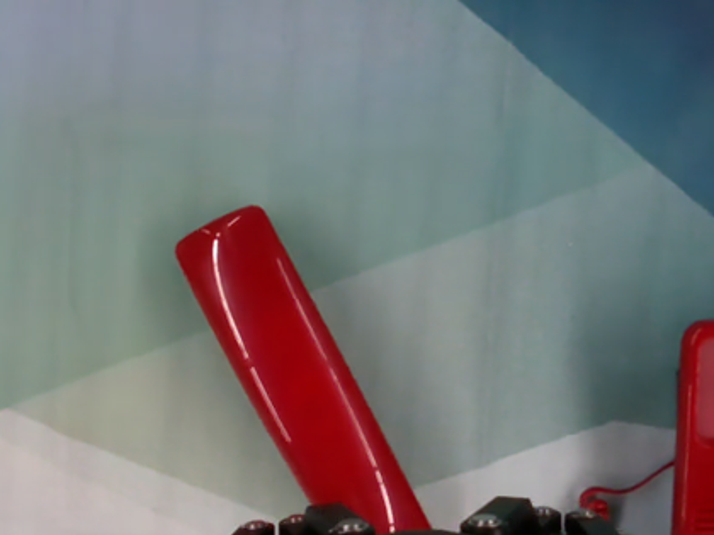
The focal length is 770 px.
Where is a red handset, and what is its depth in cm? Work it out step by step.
Pixel: (249, 287)
Edges: (256, 408), (343, 362)
Size in the image = √((343 - 256)² + (408 - 362)²) = 98 px
Real size ≈ 4.7 cm
Depth = focal length · real size / size in the image = 770 · 4.7 / 98 = 36.9 cm
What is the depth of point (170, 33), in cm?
37.7
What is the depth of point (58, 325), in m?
0.383
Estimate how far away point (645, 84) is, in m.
0.400
